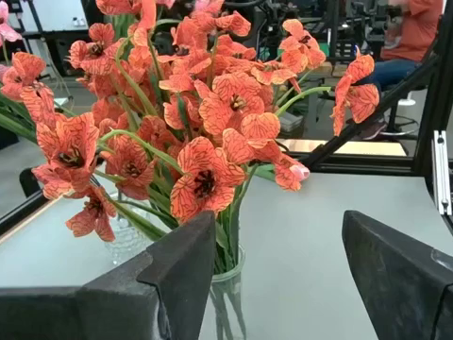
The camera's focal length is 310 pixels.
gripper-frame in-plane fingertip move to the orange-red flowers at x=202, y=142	left by 1.2 in / up by 1.0 in
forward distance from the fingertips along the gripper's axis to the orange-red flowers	0.8 in
